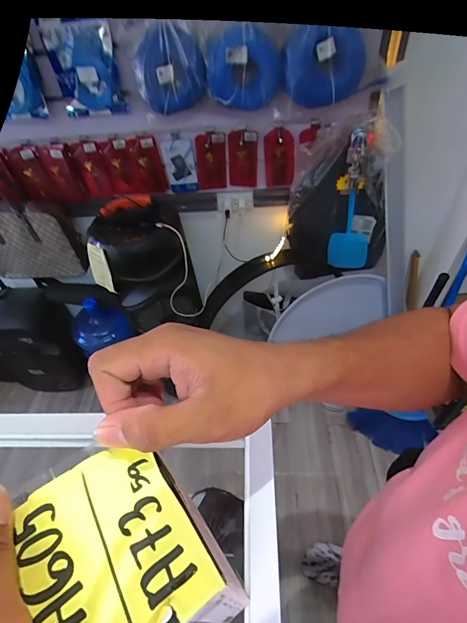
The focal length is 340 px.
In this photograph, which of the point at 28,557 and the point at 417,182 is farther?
the point at 417,182

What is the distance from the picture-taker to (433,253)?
129.3 centimetres

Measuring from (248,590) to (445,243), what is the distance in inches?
51.84

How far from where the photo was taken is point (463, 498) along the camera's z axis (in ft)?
0.721

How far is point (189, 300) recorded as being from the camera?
1.128 meters

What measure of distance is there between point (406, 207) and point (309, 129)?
44.8 centimetres

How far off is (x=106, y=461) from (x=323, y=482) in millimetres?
1313

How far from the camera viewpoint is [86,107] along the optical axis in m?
0.838

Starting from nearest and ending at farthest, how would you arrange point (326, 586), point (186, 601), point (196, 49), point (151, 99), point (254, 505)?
1. point (186, 601)
2. point (254, 505)
3. point (196, 49)
4. point (151, 99)
5. point (326, 586)

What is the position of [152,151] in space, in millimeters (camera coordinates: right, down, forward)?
(-219, -433, 931)

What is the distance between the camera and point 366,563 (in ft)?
1.045

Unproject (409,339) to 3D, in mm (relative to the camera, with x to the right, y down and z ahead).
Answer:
(162, 25, 317)

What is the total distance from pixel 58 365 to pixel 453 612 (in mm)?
1549

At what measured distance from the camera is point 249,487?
13.57 inches

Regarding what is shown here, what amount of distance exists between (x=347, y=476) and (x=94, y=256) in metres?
1.193

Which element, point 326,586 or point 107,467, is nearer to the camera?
point 107,467

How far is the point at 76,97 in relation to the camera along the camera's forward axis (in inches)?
32.20

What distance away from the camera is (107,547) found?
172 millimetres

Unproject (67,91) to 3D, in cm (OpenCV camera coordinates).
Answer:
(-39.3, -52.0, 81.3)

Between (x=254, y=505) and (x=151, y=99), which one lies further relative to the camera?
(x=151, y=99)

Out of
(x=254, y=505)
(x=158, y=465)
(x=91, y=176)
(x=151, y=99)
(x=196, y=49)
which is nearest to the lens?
(x=158, y=465)

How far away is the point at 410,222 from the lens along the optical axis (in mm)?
1168

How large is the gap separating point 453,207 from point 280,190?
593 millimetres
